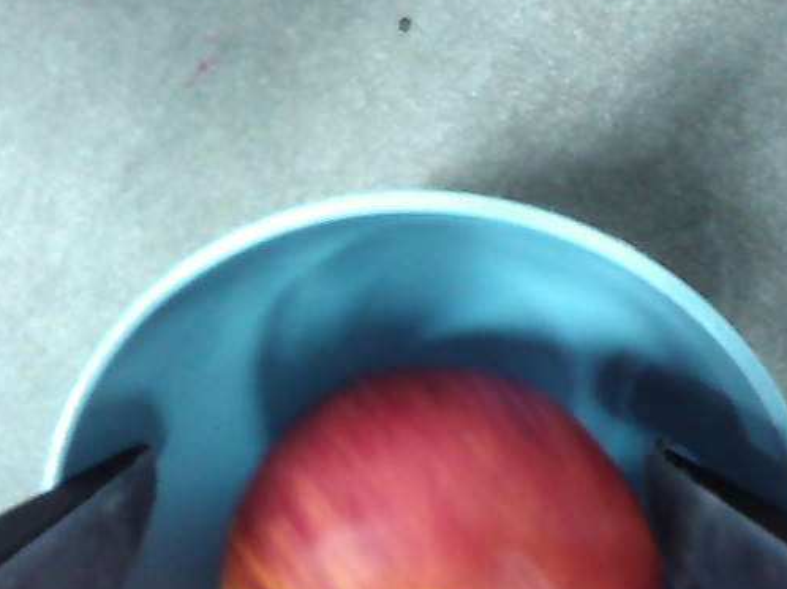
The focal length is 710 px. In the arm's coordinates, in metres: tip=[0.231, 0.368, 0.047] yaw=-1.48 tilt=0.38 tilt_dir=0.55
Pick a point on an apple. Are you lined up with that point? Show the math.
Apple: pixel (440, 510)
Going straight down, the gripper lands at: (408, 463)
Error right in the picture ≈ 0.011 m
Error up in the picture ≈ 0.004 m
Picture right, in the arm's axes = (cos(yaw), sin(yaw)) = (cos(-1.48), sin(-1.48)) = (0.091, -0.996)
Picture up, in the arm's axes = (-sin(yaw), cos(yaw)) = (0.996, 0.091)
Move = error right * picture right + error up * picture up = 0.011 * (0.091, -0.996) + 0.004 * (0.996, 0.091) = (0.005, -0.011) m
Target = tip + move = (0.231, 0.368) + (0.005, -0.011) = (0.236, 0.357) m
Length of the move = sqrt(0.005^2 + (-0.011)^2) = 0.012 m
Lined up (within 0.02 m)? 0.012 < 0.02, so yes
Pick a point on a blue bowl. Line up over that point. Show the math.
Blue bowl: pixel (327, 292)
Going straight down, the gripper lands at: (408, 463)
Error right in the picture ≈ -0.016 m
Error up in the picture ≈ 0.032 m
Picture right, in the arm's axes = (cos(yaw), sin(yaw)) = (cos(-1.48), sin(-1.48)) = (0.091, -0.996)
Picture up, in the arm's axes = (-sin(yaw), cos(yaw)) = (0.996, 0.091)
Move = error right * picture right + error up * picture up = -0.016 * (0.091, -0.996) + 0.032 * (0.996, 0.091) = (0.030, 0.019) m
Target = tip + move = (0.231, 0.368) + (0.030, 0.019) = (0.261, 0.387) m
Length of the move = sqrt(0.030^2 + 0.019^2) = 0.036 m
Lined up to begin with (within 0.02 m)? 0.036 >= 0.02, so no
